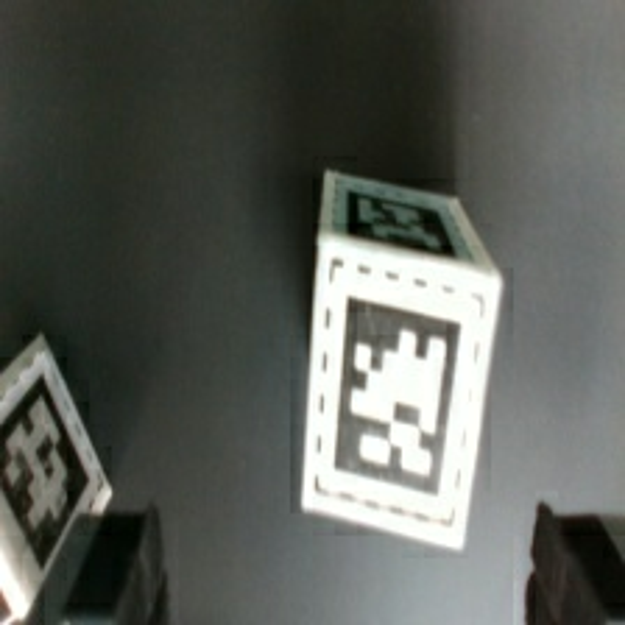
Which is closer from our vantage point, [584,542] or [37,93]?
[584,542]

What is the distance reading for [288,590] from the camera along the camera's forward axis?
0.413ft

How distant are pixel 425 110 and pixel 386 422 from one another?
42mm

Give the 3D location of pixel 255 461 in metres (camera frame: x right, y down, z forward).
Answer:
(-0.017, 0.023, 0.118)

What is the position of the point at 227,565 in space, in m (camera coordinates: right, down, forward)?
(-0.025, 0.041, 0.126)

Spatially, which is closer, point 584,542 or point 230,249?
point 584,542

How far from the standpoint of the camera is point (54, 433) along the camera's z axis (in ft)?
0.36

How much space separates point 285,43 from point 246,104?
0.01 metres

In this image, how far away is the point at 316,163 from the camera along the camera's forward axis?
0.332 ft

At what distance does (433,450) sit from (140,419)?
0.08m

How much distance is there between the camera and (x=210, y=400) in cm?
11.5

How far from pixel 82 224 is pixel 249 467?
0.177 feet

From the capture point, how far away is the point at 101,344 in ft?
0.38

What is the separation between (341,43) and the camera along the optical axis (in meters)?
0.10

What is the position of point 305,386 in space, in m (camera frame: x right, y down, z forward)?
(-0.003, 0.011, 0.113)

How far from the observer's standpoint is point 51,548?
10.3 cm

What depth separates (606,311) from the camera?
104mm

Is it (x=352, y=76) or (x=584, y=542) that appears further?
(x=352, y=76)

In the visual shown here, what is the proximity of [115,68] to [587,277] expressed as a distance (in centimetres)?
11.1

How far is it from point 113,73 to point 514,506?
115mm

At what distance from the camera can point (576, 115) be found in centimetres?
9.6
